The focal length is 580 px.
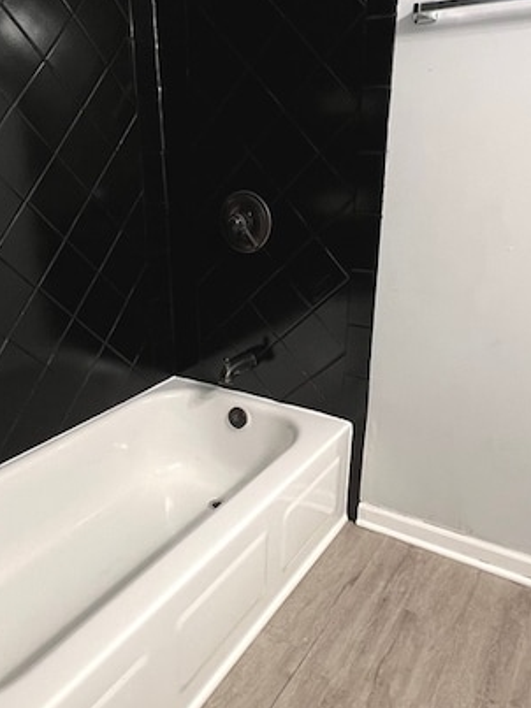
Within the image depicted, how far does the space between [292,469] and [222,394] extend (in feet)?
2.02

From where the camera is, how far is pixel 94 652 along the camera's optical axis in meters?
1.08

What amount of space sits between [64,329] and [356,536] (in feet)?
4.04

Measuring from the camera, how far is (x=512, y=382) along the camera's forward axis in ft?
5.64

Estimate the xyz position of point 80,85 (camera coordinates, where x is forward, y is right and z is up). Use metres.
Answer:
(1.75, -0.58, 0.83)

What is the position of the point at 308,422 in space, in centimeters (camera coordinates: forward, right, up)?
(199, 14, -24)

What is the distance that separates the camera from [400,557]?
195 centimetres

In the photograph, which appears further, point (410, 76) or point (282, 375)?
point (282, 375)

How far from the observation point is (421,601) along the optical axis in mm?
1767

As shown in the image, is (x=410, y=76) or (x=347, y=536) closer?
(x=410, y=76)

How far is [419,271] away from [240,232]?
2.02ft

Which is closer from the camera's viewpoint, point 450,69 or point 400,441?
point 450,69

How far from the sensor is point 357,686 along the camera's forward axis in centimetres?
149

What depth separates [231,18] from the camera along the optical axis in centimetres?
181

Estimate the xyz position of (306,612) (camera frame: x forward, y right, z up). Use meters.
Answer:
(1.71, 0.12, -0.77)

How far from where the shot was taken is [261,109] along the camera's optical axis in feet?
6.06

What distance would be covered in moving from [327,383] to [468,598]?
0.79 meters

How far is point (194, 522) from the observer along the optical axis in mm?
1987

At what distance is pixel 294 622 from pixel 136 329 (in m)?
1.15

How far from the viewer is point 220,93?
6.22 feet

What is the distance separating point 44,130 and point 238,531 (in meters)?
1.28
